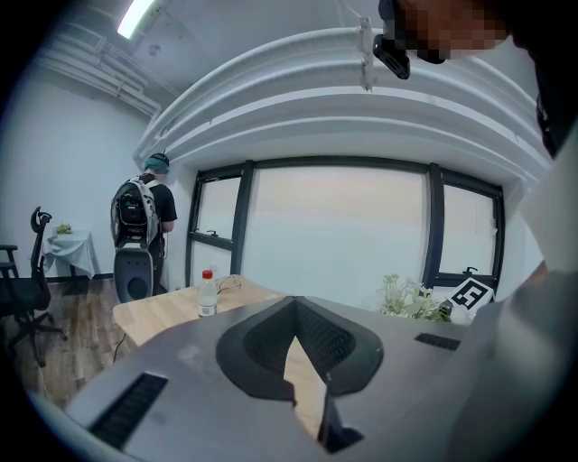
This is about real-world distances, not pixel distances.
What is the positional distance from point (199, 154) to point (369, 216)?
174.2cm

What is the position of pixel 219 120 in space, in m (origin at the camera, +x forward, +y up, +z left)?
(0.901, 0.944, 0.603)

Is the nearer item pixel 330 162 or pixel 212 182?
pixel 330 162

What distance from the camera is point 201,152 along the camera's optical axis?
1.187m

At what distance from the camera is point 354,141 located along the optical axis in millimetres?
759

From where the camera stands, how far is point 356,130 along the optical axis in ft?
2.214

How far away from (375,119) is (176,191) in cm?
200.1

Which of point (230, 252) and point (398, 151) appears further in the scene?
point (230, 252)

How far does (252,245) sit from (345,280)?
853 mm

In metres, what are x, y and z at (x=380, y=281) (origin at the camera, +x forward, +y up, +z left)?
(0.869, -0.381, -0.664)

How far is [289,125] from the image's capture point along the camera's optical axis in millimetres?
838

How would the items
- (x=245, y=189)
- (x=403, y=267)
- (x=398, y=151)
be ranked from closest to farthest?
(x=398, y=151) → (x=403, y=267) → (x=245, y=189)

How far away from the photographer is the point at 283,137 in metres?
0.846

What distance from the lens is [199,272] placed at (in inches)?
57.84

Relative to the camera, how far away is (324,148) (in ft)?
2.984

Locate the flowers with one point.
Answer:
[406, 303]

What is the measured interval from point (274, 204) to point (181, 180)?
123.5 cm

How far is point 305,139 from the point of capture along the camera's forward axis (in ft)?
2.736
